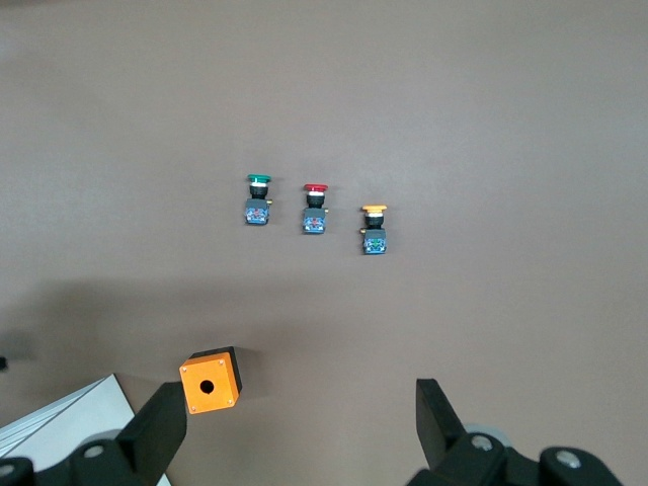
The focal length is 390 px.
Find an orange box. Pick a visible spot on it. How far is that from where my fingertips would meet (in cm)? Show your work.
Where the fingertips would meet: pixel (300, 387), depth: about 16.4 cm
Orange box: pixel (210, 377), depth: about 60.5 cm
Ahead = object depth - fingertip depth = 60.5 - 16.4 = 44.1 cm
Right of the fingertips: about -16.9 cm
Down from the fingertips: about 14.6 cm
Distance = sqrt(ahead^2 + right^2 + down^2) = sqrt(44.1^2 + (-16.9)^2 + 14.6^2) = 49.4 cm
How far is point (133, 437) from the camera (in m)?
0.11
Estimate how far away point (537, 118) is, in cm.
63.4
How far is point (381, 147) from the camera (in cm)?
63.8
